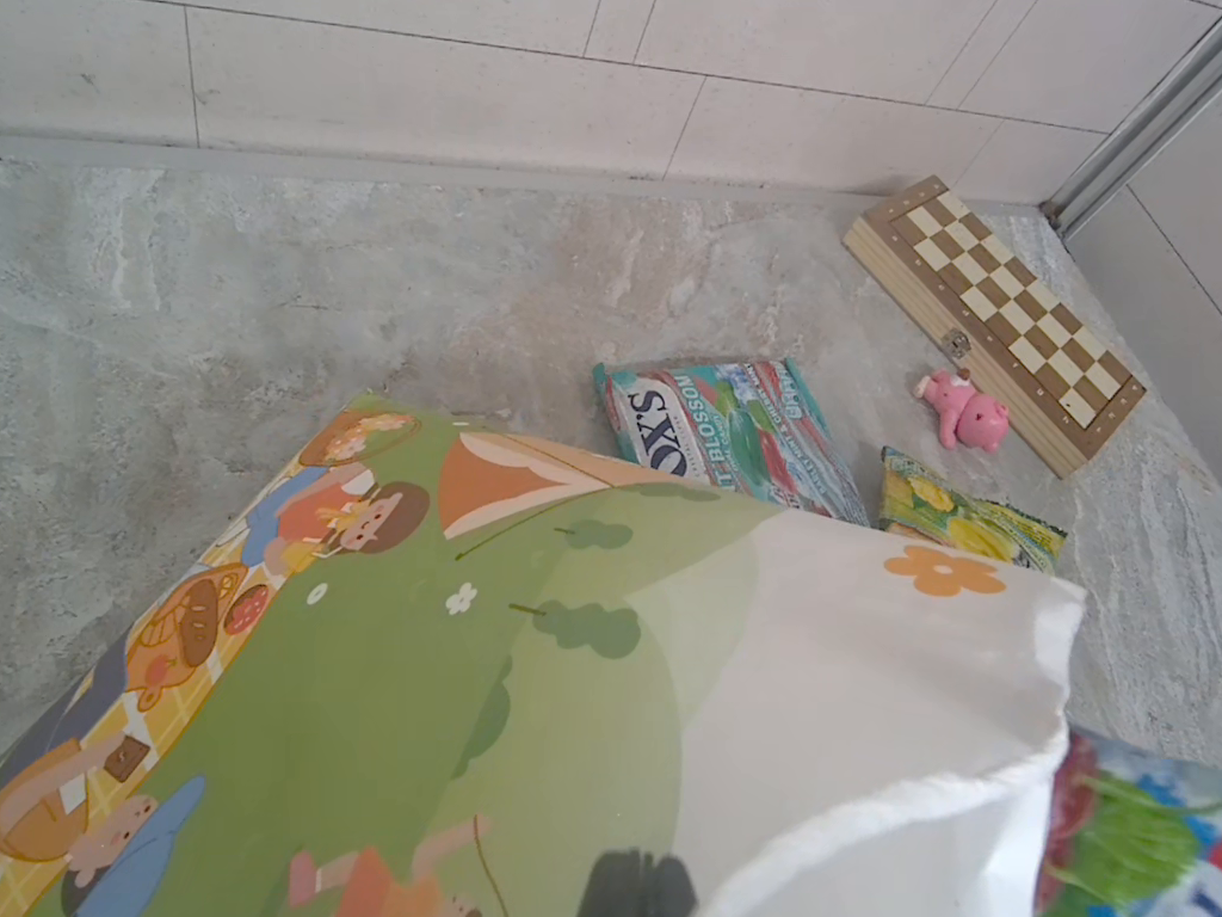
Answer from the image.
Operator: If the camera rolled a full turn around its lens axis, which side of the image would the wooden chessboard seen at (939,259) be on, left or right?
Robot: right
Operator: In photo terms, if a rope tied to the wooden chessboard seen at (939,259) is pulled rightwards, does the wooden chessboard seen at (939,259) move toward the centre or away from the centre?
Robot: away from the centre
